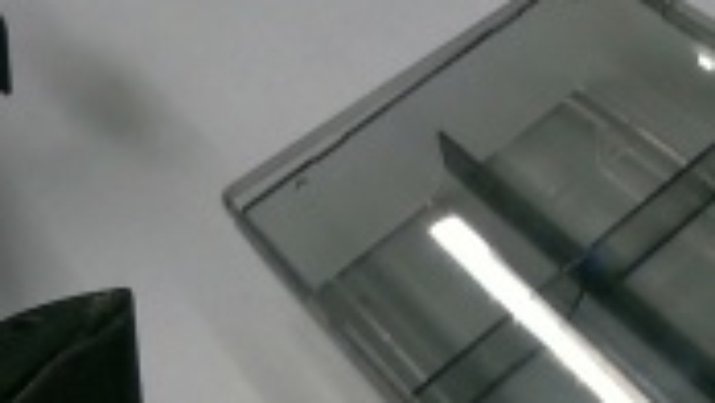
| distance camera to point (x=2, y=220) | 12.7 inches |
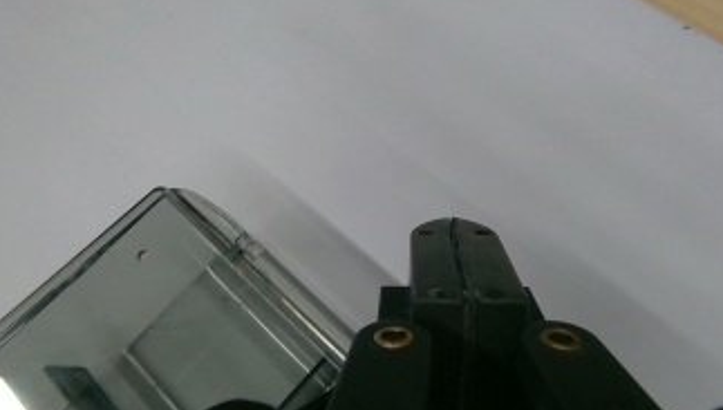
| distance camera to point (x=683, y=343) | 5.7 inches |
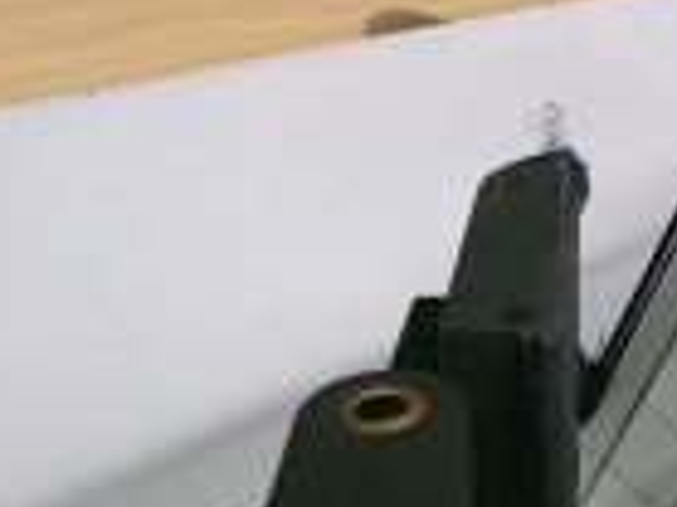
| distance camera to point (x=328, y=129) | 13.3 inches |
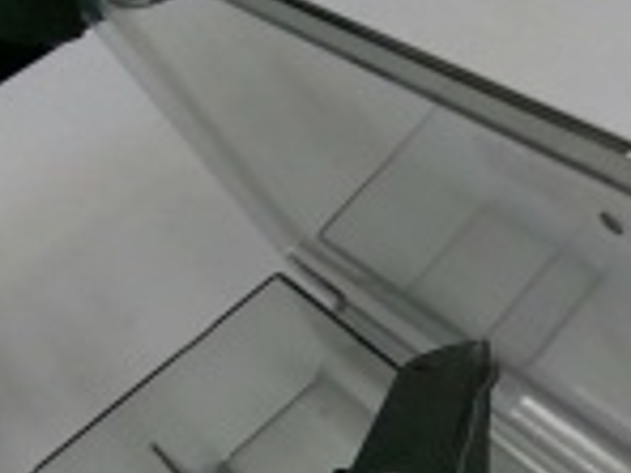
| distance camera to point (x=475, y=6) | 17.7 inches |
